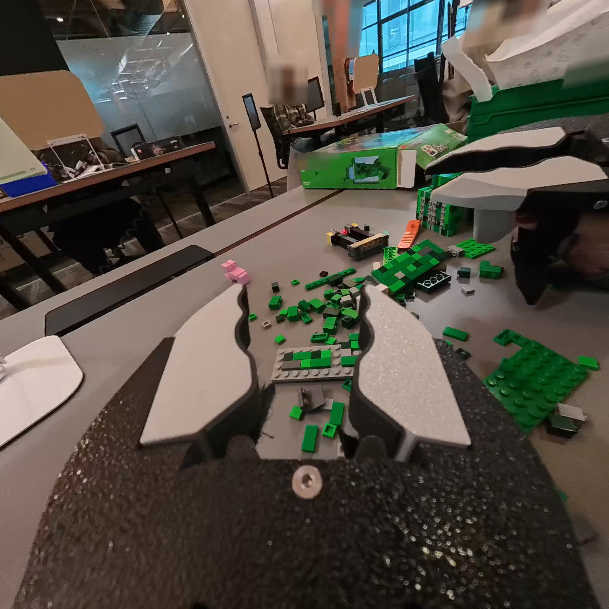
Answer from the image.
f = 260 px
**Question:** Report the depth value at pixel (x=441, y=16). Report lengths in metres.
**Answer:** 4.05 m.

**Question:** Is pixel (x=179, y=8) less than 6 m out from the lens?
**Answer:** Yes.

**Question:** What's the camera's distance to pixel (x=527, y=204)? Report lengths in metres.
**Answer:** 0.16 m.

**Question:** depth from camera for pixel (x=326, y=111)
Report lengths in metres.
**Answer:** 4.48 m.

